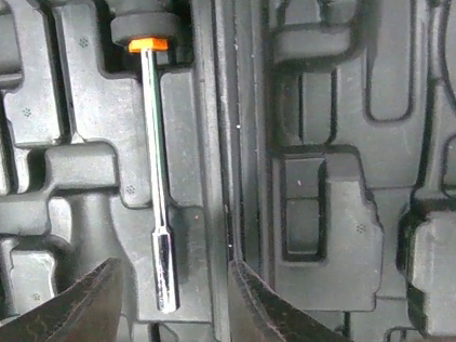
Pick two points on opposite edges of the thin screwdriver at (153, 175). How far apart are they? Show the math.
True size ≈ 10.3 cm
Edge pixels: (148, 38), (158, 308)
Size in pixels = √((158 - 148)² + (308 - 38)²) = 270 px
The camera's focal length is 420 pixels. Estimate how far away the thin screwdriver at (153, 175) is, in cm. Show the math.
Depth = focal length × true size / size in pixels = 420 × 10.3 / 270 = 16.0 cm
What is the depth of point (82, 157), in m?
0.179
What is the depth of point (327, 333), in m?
0.083
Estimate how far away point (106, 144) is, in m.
0.173
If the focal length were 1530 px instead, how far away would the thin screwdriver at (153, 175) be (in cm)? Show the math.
Depth = focal length × true size / size in pixels = 1530 × 10.3 / 270 = 58.4 cm
